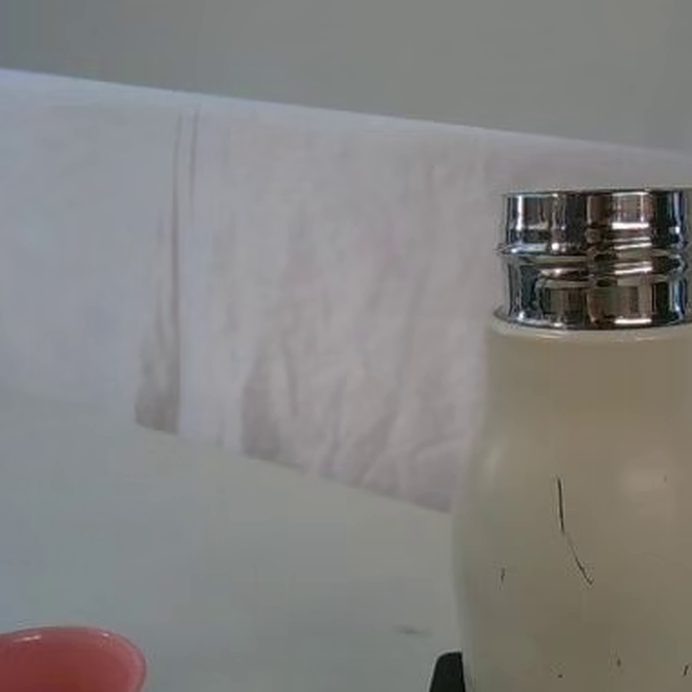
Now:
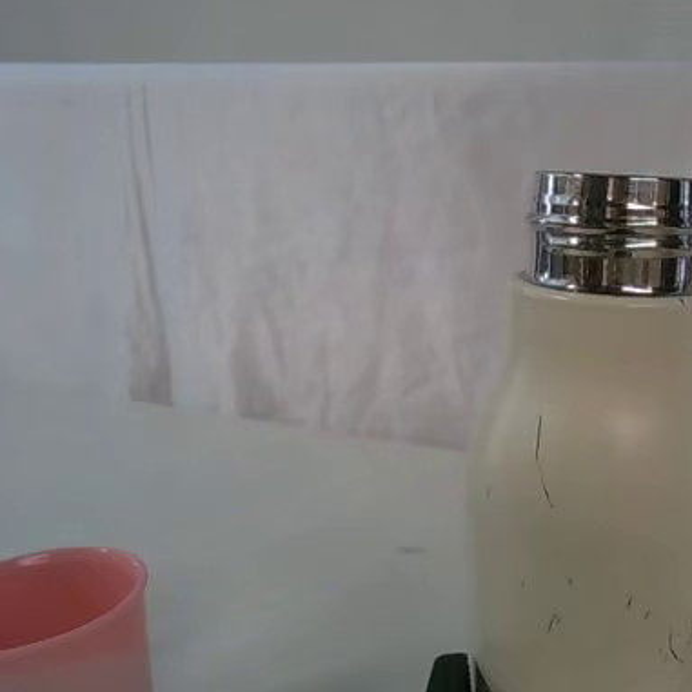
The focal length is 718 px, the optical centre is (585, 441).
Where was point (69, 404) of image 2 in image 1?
[71, 419]
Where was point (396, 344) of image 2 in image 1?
[415, 399]
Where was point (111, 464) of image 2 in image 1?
[107, 494]
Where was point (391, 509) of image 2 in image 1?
[393, 579]
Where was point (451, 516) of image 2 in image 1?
[455, 594]
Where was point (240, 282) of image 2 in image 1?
[264, 317]
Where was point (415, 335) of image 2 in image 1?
[434, 392]
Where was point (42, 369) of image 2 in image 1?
[48, 378]
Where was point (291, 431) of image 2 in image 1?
[296, 476]
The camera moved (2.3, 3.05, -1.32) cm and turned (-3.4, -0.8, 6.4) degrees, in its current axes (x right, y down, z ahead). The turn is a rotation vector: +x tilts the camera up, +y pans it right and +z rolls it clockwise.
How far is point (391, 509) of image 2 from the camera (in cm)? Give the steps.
Same point in image 1: (393, 579)
Lens distortion: small
Corrected for the turn = (393, 579) rotated by (3.4, 0.8, -6.4) degrees = (420, 555)
Disparity in y = 555 − 509 = 46 px
Pixels from centre = 555 − 441 = 114 px
Depth = (focal length × move down − pixels from centre × move ahead) ÷ disparity = (718 × 3.05 − 114 × (-1.32)) ÷ 46 = (2189.9 − (-150.48)) ÷ 46 = 2340.38 ÷ 46 = 50.9 cm
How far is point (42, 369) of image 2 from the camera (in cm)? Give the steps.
Same point in image 1: (48, 378)
Lens distortion: too large to triangulate
Depth by eye ≈ 79.3 cm
